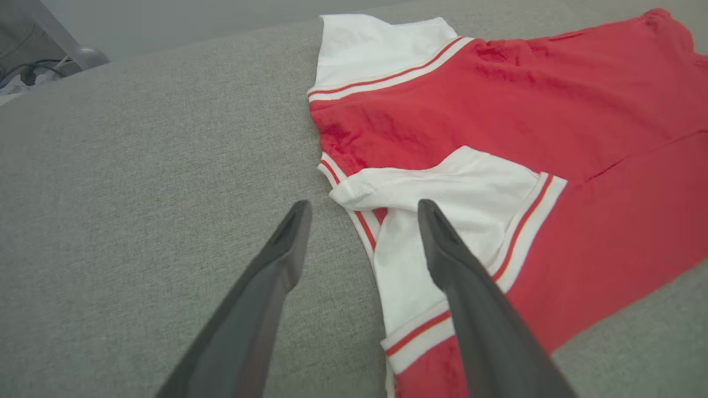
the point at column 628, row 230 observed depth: 184 mm
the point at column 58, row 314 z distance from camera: 153 mm
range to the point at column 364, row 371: 147 mm
